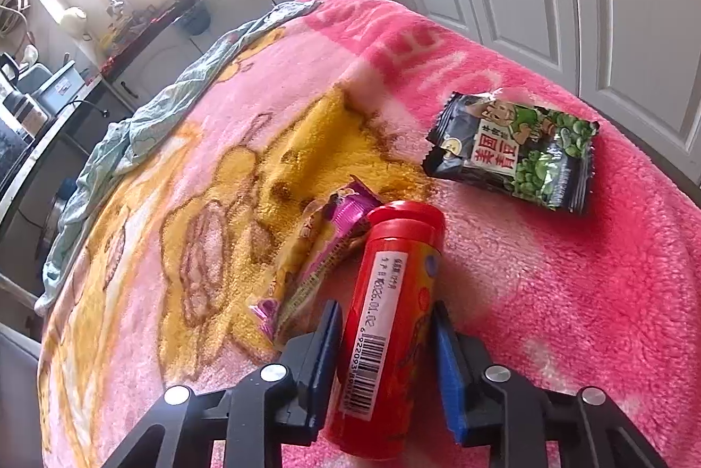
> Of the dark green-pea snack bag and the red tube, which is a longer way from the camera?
the dark green-pea snack bag
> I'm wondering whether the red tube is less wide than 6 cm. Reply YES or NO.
YES
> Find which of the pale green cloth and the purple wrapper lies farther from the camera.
the pale green cloth
